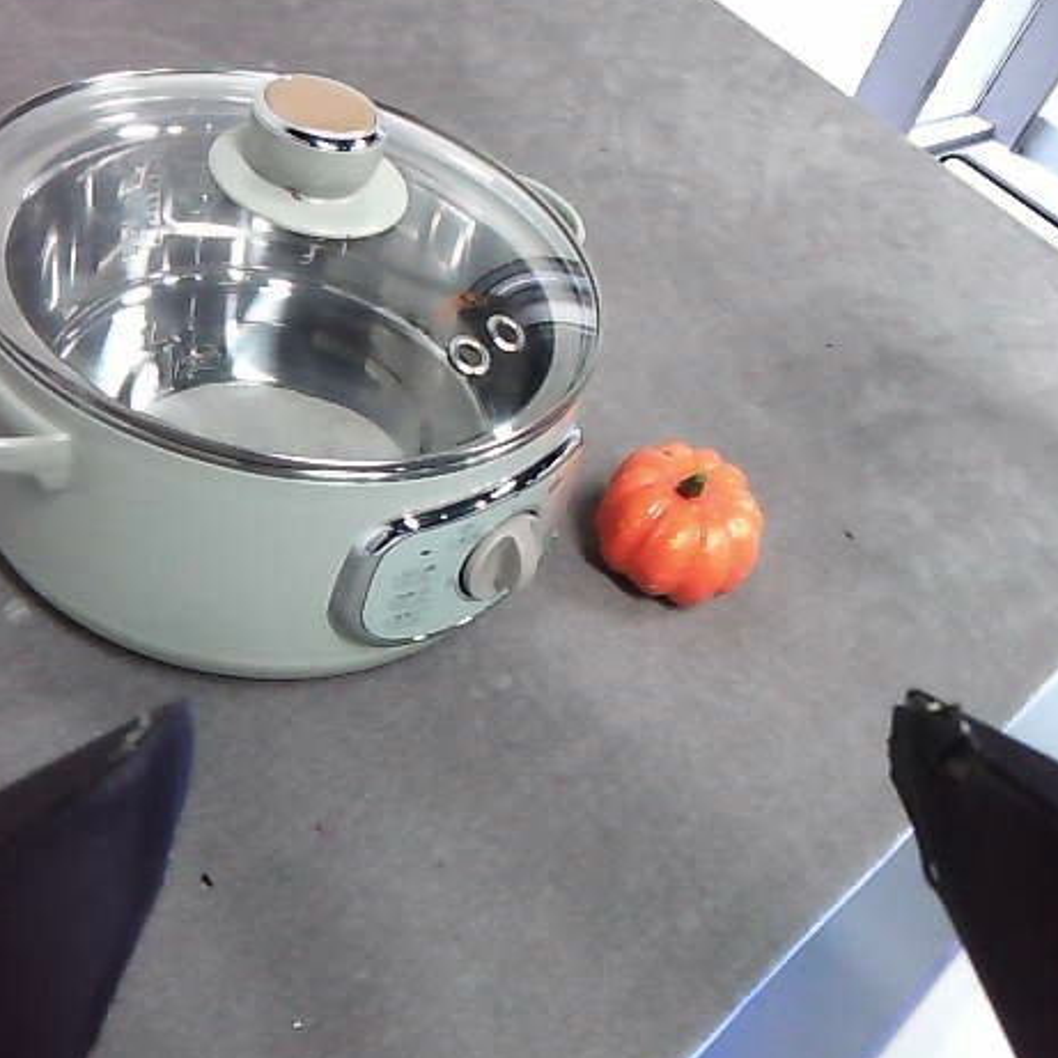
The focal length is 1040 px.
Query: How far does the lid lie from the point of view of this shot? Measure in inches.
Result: It's roughly 17.9 inches from the lens.
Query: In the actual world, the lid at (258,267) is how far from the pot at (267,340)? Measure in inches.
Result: 1.9 inches or so.
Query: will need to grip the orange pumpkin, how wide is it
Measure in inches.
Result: 3.2 inches or so.
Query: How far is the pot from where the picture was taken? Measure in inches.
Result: It's about 19.5 inches away.
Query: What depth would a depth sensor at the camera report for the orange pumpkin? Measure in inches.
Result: 19.3 inches, roughly.
